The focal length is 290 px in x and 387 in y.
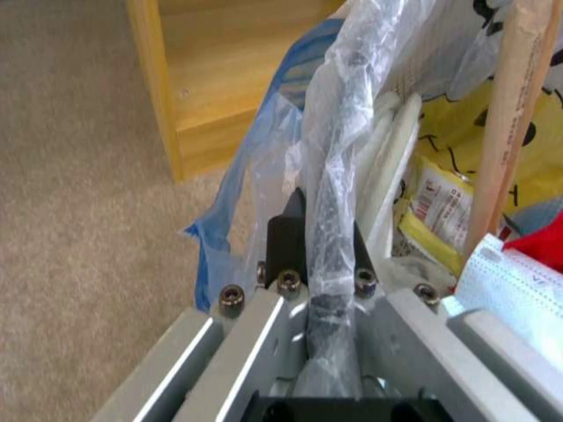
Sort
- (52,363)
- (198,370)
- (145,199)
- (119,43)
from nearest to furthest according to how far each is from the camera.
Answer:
(198,370)
(52,363)
(145,199)
(119,43)

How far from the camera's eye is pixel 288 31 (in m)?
0.647

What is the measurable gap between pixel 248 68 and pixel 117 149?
27.7 centimetres

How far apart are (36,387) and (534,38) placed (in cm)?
51.1

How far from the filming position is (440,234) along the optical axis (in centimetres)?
19.9

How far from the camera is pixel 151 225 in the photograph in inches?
18.82

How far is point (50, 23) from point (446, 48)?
915 mm

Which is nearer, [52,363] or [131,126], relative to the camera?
[52,363]

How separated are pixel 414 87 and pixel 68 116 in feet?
2.132

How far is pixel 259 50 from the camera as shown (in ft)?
1.956

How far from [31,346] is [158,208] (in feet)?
0.712

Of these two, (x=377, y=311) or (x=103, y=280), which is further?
(x=103, y=280)

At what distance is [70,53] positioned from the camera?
0.665m

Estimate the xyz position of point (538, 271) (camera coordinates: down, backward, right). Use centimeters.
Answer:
(2.0, -12.7, 11.6)

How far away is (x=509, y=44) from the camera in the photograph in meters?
0.118

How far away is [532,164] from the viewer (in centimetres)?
17.4

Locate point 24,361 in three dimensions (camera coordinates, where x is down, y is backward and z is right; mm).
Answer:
(143, -359, -324)

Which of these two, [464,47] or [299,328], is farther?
[464,47]

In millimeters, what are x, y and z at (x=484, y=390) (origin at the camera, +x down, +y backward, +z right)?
(29, -61, 44)

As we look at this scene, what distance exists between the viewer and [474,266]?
0.145m

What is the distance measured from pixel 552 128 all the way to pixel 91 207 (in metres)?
0.570

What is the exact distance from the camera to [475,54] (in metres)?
0.151

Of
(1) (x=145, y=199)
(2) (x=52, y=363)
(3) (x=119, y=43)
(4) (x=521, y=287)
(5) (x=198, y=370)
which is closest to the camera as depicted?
(5) (x=198, y=370)
